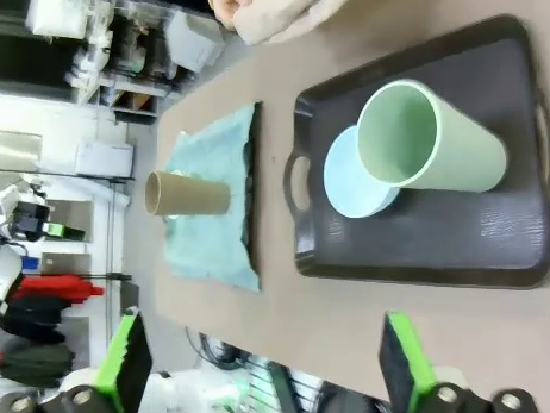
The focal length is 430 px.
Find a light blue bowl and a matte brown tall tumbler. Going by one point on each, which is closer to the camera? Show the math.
Light blue bowl: at (356, 195), depth ≈ 51.8 cm
Matte brown tall tumbler: at (172, 193), depth ≈ 78.5 cm
Compare the depths: 51.8 < 78.5
Closer to the camera: light blue bowl
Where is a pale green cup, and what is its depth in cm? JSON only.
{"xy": [417, 143], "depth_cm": 39.8}
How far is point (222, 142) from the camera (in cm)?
88.5
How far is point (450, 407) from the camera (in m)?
0.089
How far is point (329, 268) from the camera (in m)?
0.602
